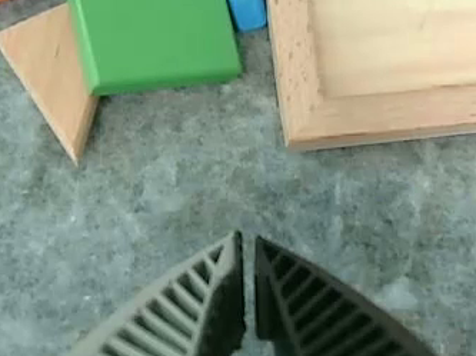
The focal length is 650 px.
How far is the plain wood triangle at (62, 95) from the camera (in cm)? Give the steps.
Real span ≈ 3.3 cm
Endpoints: (29, 19), (84, 144)
Apparent span = √((84 - 29)² + (144 - 19)²) = 137 px
Distance = focal length × real span / apparent span = 650 × 3.3 / 137 = 15.7 cm
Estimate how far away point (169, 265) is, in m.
0.151
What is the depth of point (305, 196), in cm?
15.6
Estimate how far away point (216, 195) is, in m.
0.155
